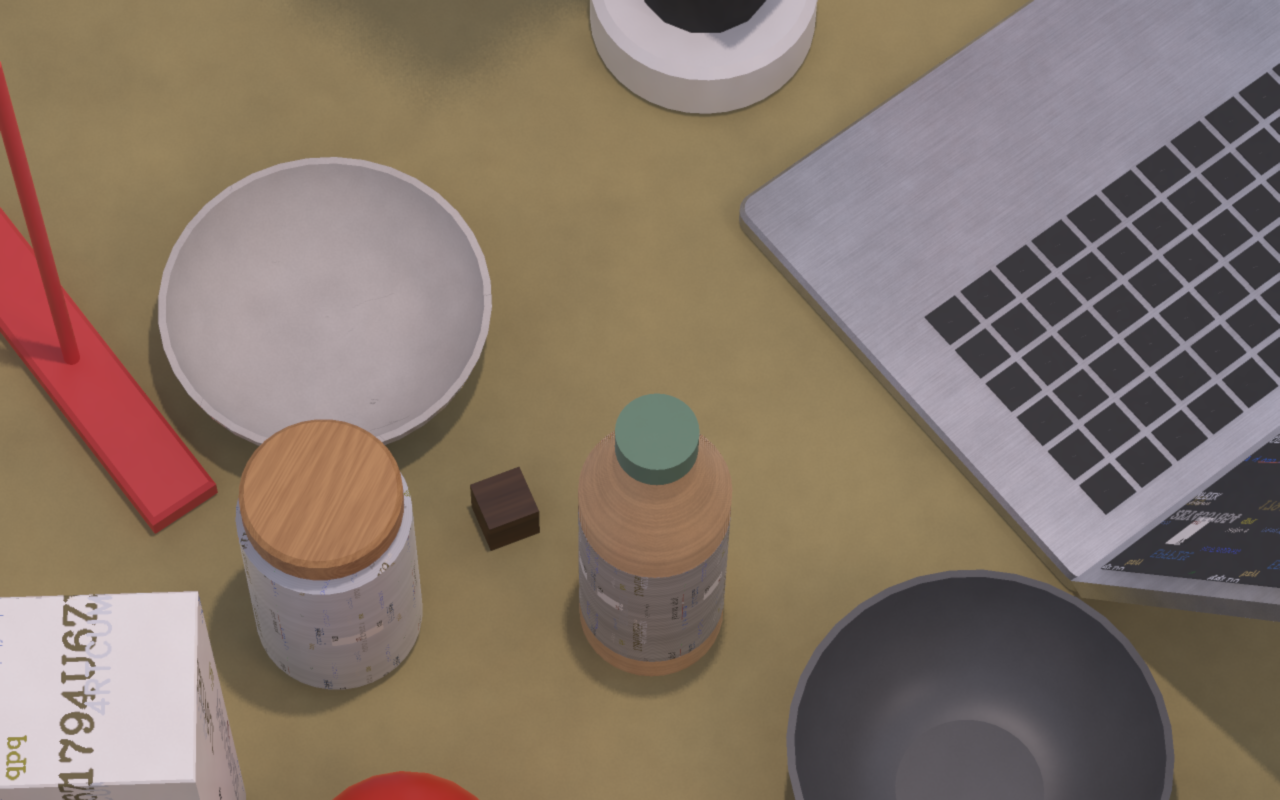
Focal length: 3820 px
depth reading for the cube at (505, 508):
149 centimeters
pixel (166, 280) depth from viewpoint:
152 centimeters
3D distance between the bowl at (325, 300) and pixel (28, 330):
12 centimeters
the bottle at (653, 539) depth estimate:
138 centimeters
